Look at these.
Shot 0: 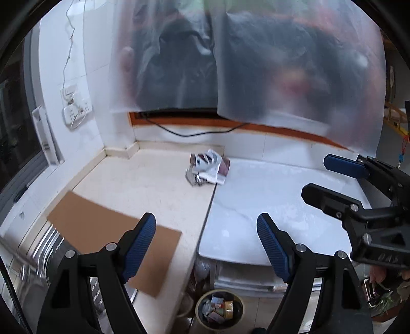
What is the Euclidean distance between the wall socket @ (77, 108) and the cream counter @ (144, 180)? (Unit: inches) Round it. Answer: The distance is about 16 in.
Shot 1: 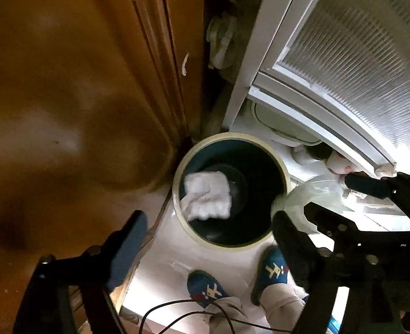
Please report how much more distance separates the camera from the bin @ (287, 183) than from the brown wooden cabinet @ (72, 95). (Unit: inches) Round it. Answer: 11 in more distance.
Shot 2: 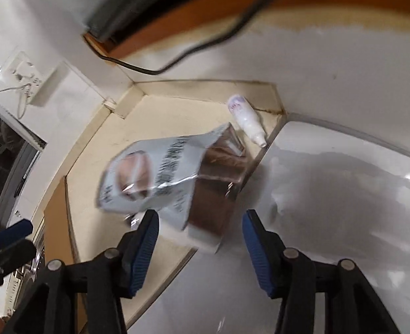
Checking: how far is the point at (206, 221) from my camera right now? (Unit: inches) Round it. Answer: The camera is 6 in from the point at (206, 221).
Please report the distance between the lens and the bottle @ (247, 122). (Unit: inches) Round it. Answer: Close to 8 in.
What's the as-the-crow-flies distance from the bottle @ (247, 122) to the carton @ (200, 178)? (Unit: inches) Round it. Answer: Just about 4 in.
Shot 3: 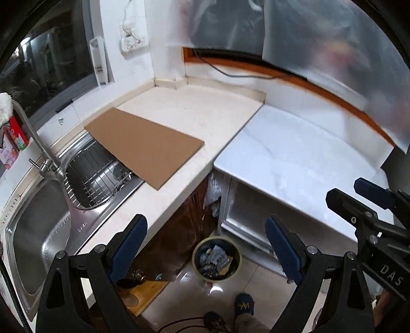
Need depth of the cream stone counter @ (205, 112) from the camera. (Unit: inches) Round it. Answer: I'd estimate 20 in.
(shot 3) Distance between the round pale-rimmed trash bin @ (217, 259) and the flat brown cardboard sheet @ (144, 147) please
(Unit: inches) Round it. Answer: Just about 28 in.
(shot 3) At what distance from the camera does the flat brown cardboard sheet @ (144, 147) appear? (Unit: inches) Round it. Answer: 15 in.
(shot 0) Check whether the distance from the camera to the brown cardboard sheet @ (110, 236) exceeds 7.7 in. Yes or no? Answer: Yes.
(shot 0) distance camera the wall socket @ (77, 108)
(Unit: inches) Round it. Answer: It's roughly 17 in from the lens.
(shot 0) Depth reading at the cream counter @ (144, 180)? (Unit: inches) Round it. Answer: Somewhere near 20 in.
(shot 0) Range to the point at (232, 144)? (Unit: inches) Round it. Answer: It's 23 in away.
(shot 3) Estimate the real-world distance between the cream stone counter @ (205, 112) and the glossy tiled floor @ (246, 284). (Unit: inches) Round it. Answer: Approximately 37 in.
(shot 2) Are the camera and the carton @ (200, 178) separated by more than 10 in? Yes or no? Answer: No.
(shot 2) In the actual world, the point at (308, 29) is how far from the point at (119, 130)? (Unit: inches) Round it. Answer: Around 18 in.
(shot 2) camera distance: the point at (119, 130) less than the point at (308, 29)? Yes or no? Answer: No.
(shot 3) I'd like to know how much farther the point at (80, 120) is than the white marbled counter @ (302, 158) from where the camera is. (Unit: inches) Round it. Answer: It's 5 in farther away.
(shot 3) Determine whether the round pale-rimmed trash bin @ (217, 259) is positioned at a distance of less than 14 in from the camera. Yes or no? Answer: No.
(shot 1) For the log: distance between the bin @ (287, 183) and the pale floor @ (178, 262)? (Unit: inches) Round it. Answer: I'd say 17 in.
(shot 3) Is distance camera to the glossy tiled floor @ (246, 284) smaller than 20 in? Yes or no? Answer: No.
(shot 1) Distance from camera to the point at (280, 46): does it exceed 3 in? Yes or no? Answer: Yes.
